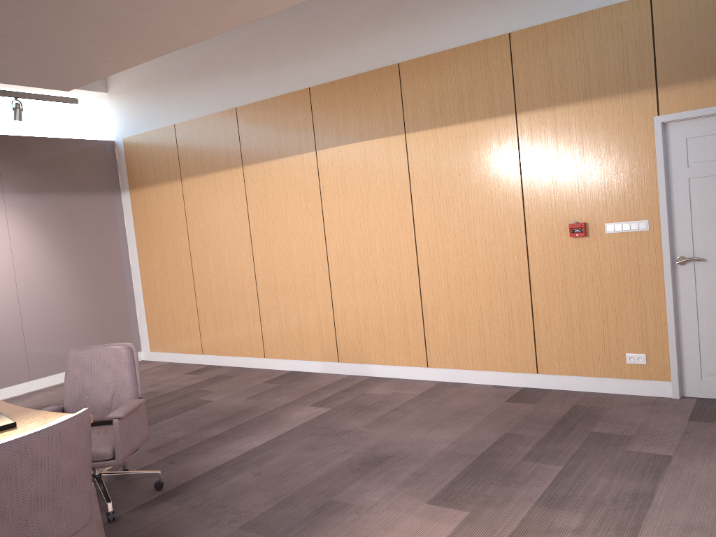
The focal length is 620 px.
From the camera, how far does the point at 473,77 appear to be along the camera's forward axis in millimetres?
5403

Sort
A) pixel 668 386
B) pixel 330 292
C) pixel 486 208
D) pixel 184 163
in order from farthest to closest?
pixel 184 163 > pixel 330 292 > pixel 486 208 > pixel 668 386

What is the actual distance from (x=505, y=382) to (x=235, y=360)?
3.45 meters

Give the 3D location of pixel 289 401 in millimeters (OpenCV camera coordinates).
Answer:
(-640, 1244, 5822)

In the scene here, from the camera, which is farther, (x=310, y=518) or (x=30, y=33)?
(x=30, y=33)

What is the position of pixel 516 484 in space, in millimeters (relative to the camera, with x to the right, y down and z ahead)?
(914, 1249, 3580)

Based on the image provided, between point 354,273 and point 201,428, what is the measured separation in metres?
2.16

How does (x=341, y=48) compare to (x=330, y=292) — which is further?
(x=330, y=292)

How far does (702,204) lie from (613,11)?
160 centimetres

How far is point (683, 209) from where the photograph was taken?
464cm

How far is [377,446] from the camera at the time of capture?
4418 mm

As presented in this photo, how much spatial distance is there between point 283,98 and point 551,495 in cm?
483

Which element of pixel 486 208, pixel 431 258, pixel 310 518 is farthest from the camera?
pixel 431 258

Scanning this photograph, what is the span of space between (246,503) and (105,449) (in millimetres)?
892

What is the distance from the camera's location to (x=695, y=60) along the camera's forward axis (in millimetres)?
4443

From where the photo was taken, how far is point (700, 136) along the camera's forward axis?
14.9ft

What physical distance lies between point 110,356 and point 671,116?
14.2 feet

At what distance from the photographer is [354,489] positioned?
12.3 feet

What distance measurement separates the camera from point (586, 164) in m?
4.95

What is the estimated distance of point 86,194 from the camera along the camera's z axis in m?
8.07

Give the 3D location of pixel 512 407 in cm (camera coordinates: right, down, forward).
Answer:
(124, 111, 497)

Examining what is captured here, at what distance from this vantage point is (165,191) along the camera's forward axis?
26.1 ft
